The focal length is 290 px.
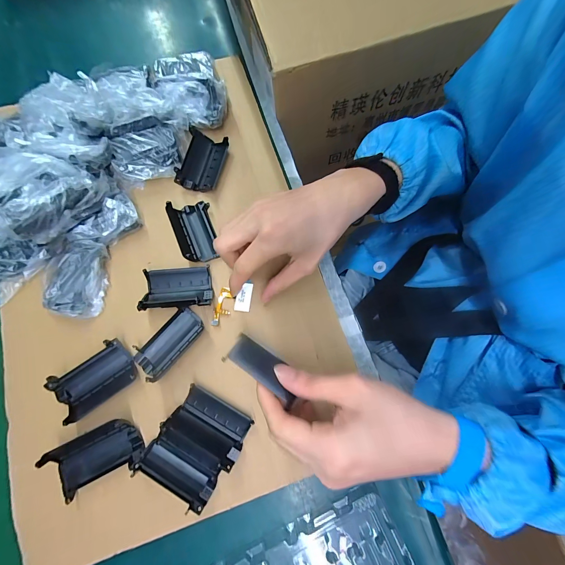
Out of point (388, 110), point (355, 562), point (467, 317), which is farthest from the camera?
point (388, 110)

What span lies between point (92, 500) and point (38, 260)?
23.9 centimetres

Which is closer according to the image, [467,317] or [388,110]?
[467,317]

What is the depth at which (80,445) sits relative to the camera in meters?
0.261

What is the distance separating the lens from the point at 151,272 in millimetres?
309

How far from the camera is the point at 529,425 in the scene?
0.807ft

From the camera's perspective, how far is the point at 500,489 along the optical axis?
19.7 centimetres

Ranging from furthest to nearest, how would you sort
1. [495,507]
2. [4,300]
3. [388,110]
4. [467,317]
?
[388,110] > [467,317] > [4,300] > [495,507]

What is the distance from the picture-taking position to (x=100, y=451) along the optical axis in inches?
10.30

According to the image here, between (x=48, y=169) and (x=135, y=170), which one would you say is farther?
(x=135, y=170)

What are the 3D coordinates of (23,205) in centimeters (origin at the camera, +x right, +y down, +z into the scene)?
(-22.8, -6.8, 25.2)

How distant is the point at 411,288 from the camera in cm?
42.0

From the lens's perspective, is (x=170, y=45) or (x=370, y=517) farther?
(x=170, y=45)

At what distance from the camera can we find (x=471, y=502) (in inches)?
8.09

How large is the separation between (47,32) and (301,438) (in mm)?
665

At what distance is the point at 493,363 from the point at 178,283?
38.6 centimetres

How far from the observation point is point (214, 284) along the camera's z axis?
1.037 feet

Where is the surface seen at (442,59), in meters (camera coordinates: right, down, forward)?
(0.203, -0.282, 0.363)

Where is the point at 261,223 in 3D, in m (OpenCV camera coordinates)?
(-0.019, -0.052, 0.251)

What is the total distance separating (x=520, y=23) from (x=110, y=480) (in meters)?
0.535

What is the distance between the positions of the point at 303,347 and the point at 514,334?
0.216 metres

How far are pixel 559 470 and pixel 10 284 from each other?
20.73 inches

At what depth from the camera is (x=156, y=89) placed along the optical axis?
32.6cm
